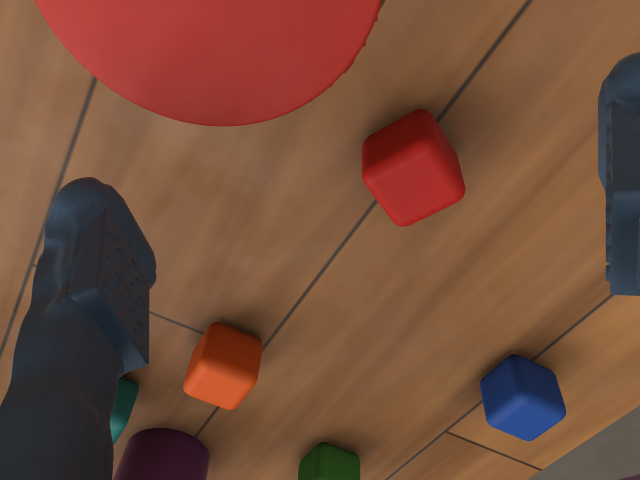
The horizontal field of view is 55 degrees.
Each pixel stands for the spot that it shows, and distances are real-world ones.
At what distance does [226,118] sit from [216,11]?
0.87 inches

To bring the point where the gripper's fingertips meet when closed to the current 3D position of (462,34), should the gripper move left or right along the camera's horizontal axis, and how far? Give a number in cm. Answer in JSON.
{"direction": "right", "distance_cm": 5.1}

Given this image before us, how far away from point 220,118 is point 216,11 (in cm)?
2.2

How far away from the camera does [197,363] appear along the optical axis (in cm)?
33.5

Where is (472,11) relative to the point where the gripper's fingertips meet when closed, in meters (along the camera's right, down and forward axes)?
(0.053, -0.075, 0.105)

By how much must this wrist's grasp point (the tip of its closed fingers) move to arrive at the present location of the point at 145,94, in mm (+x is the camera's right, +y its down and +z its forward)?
(-43, -16, -9)

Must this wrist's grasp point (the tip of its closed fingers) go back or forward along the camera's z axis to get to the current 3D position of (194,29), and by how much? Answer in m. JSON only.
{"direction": "back", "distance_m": 0.018}

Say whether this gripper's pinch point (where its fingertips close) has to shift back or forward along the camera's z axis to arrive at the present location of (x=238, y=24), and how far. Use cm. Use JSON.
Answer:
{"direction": "back", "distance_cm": 1.9}

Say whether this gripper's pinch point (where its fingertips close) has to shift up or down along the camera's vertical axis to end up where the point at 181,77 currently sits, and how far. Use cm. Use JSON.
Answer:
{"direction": "up", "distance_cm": 1.8}

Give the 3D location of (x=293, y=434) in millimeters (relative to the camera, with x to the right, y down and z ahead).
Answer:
(-18, 134, 422)

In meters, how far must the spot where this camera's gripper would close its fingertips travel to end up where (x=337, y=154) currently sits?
0.151

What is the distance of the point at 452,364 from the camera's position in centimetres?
36.9

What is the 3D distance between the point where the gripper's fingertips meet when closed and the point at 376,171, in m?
0.116

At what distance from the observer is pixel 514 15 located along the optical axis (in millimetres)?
240

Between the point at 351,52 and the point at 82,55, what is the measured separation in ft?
0.176

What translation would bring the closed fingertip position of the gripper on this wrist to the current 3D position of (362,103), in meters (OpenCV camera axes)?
(0.012, -0.045, 0.132)

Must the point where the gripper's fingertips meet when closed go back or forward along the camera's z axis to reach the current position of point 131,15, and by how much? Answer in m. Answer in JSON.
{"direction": "back", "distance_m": 0.019}

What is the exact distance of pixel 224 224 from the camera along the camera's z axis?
31.2 cm

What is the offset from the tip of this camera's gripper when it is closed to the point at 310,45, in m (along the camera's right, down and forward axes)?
(-0.009, -0.023, -0.017)

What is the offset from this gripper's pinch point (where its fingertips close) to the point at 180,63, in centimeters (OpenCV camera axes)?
(-3.5, -2.1, -1.3)
